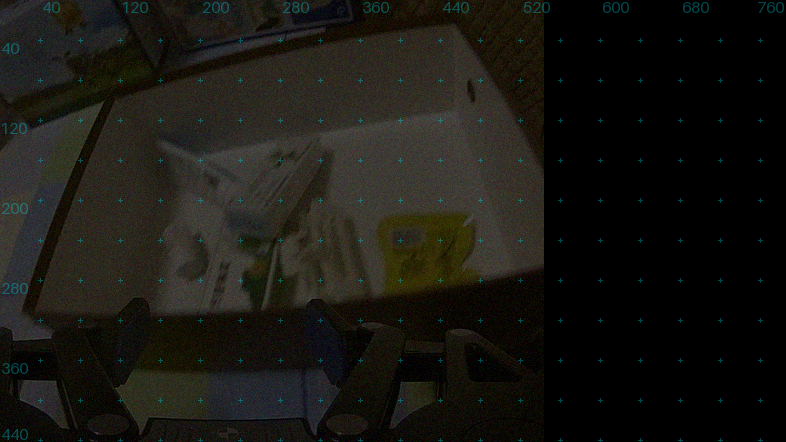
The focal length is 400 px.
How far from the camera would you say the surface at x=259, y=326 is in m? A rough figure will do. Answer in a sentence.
The depth is 0.21 metres.
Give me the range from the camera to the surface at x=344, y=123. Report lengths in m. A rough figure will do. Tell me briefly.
0.40 metres from the camera.
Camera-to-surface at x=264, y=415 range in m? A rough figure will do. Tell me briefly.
Approximately 0.27 metres.
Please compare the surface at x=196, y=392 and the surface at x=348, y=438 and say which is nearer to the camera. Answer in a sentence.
The surface at x=348, y=438 is closest.
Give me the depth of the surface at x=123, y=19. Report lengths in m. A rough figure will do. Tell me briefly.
Estimated at 0.49 metres.
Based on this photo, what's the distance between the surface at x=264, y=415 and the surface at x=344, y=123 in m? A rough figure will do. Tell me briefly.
roughly 0.28 metres
